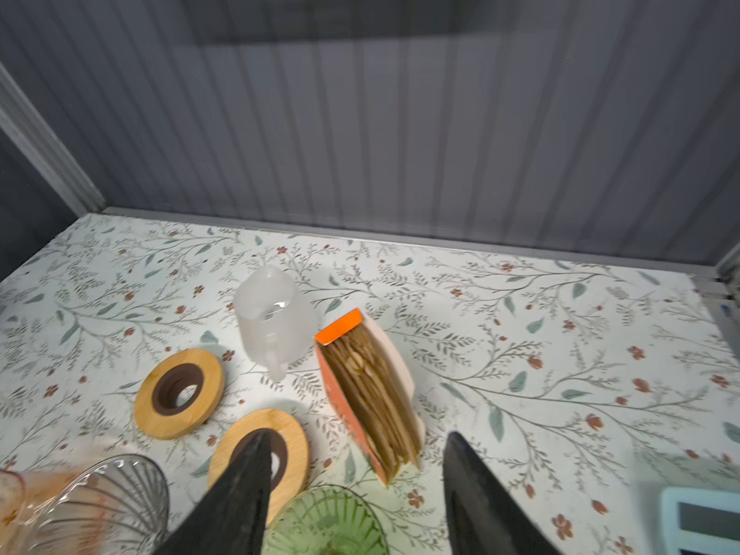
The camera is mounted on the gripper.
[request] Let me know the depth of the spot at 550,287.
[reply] Roughly 45.3 centimeters.
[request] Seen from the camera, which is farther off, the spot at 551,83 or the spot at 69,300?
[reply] The spot at 69,300, I'd say.
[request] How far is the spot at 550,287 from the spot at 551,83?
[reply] Around 24.4 centimeters, point to point.
